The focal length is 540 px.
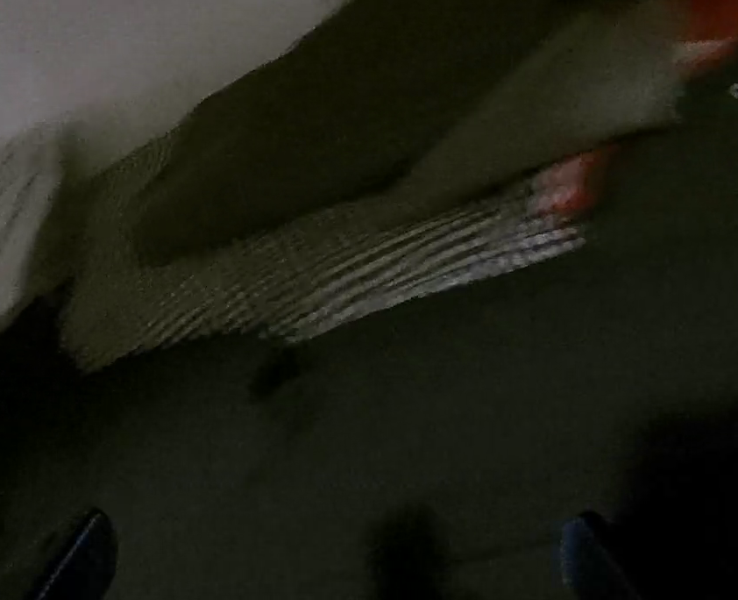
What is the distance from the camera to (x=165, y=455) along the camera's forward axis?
0.959ft

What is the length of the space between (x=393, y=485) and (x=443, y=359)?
7.3 cm

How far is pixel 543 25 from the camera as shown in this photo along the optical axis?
0.41 metres

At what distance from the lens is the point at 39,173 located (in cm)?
76.3

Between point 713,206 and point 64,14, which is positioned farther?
point 64,14

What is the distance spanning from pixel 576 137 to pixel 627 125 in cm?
4.3

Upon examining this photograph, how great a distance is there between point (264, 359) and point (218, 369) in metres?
0.03

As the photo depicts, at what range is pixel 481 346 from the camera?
0.27 meters

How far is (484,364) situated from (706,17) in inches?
13.83

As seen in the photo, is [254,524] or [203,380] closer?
[254,524]

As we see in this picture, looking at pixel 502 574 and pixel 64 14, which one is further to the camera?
pixel 64 14

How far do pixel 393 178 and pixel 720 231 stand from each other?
11.36 inches

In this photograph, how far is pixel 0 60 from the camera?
0.82 m

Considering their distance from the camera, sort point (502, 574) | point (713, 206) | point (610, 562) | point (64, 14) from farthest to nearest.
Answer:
1. point (64, 14)
2. point (713, 206)
3. point (502, 574)
4. point (610, 562)

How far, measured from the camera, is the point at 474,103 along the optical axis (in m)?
0.45

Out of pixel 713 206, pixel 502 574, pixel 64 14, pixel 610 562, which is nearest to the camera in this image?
pixel 610 562

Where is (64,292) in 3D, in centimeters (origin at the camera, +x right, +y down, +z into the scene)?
(-34.7, -1.7, 55.8)

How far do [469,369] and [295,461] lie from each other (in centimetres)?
9.5

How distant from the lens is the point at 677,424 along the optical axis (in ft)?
0.63

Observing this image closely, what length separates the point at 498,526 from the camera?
0.19 meters

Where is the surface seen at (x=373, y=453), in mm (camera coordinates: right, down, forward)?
(2, 69, 240)

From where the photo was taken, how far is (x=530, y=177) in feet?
1.31

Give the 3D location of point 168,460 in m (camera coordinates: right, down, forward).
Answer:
(-0.114, 0.090, 0.287)
